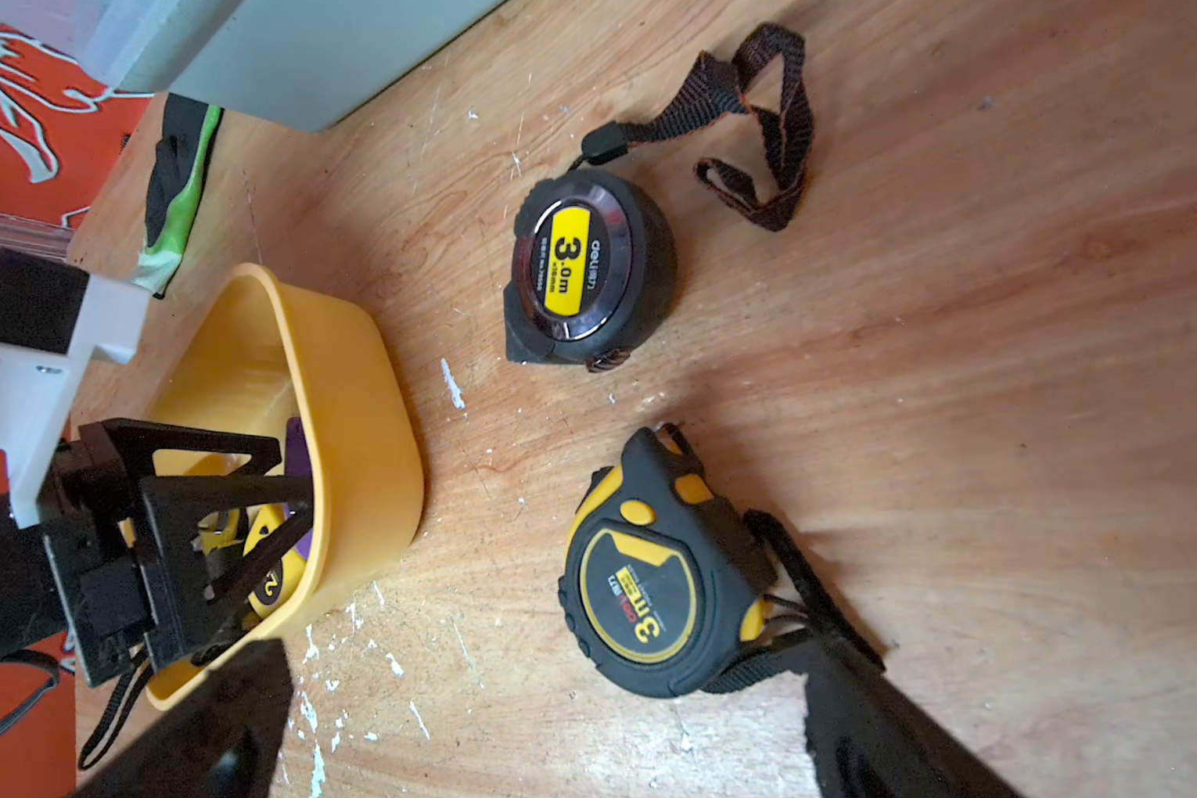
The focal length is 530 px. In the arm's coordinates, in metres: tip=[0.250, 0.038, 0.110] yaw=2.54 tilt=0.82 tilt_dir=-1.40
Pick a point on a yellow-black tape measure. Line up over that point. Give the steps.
Yellow-black tape measure: pixel (656, 566)
Going straight down, the gripper lands at: (694, 588)
Gap right in the image ~ -0.011 m
Gap up in the image ~ 0.004 m
Image right, in the arm's axes = (cos(yaw), sin(yaw)) = (cos(2.54), sin(2.54)) = (-0.824, 0.566)
Image up, in the arm's axes = (-sin(yaw), cos(yaw)) = (-0.566, -0.824)
Move = gap right * image right + gap up * image up = -0.011 * (-0.824, 0.566) + 0.004 * (-0.566, -0.824) = (0.007, -0.010) m
Target = tip + move = (0.250, 0.038) + (0.007, -0.010) = (0.257, 0.028) m
Length of the move = sqrt(0.007**2 + (-0.010)**2) = 0.012 m
Lined up to begin with (within 0.02 m)? 0.012 < 0.02, so yes
